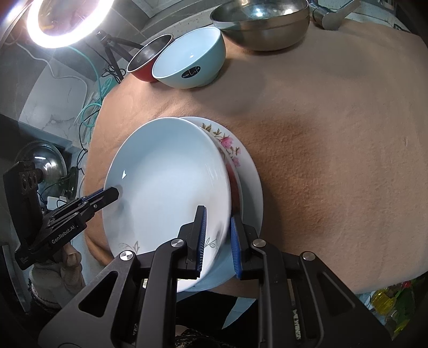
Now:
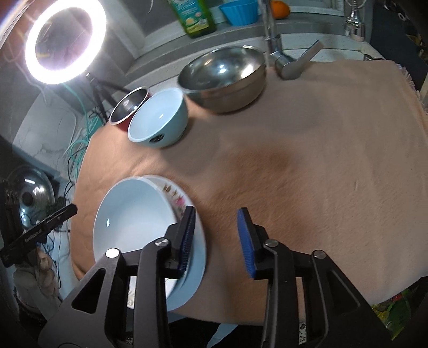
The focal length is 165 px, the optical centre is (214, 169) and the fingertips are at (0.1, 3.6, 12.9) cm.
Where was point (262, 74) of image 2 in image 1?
[305, 17]
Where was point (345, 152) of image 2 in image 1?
[394, 105]
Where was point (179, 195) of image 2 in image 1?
[223, 135]
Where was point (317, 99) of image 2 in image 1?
[360, 51]
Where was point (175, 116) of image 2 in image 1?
[212, 50]
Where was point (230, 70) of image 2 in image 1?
[269, 13]
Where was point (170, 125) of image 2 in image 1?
[206, 59]
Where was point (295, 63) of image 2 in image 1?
[335, 14]
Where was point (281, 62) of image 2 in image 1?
[319, 12]
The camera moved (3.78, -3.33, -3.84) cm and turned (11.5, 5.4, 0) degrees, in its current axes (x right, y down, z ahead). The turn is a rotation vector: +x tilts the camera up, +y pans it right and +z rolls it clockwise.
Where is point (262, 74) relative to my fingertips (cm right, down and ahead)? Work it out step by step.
Match in image 1: (305, 17)
Lens distortion: too large to triangulate
Depth ≈ 19.2 cm
Right of the camera ≈ 6.5 cm
Down from the camera ≈ -12.9 cm
Offset = (right, down, depth) − fingertips = (6.5, -12.9, 19.2) − (0.1, 3.6, 12.9) = (6.4, -16.5, 6.3) cm
Between the fingers? no
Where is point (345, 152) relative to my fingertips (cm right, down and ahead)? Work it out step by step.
Match in image 1: (394, 105)
Lens distortion: too large to triangulate
Depth ≈ 17.1 cm
Right of the camera ≈ 17.8 cm
Down from the camera ≈ -2.3 cm
Offset = (right, down, depth) − fingertips = (17.8, -2.3, 17.1) − (0.1, 3.6, 12.9) = (17.7, -5.9, 4.2) cm
Between the fingers? no
